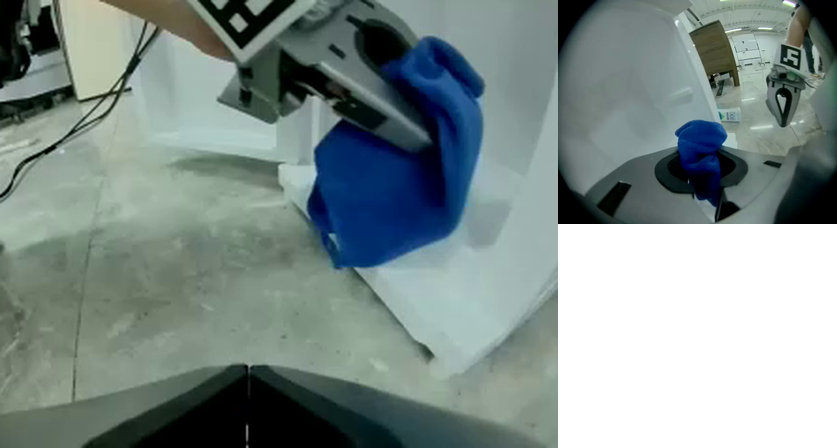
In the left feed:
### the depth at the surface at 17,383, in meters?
0.164 meters

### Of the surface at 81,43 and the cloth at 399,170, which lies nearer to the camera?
the cloth at 399,170

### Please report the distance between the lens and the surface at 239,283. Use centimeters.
26.9 centimeters

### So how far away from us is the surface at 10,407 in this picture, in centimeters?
14.6 centimeters

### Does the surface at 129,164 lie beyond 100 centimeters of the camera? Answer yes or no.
no

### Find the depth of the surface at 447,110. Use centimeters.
15.6 centimeters

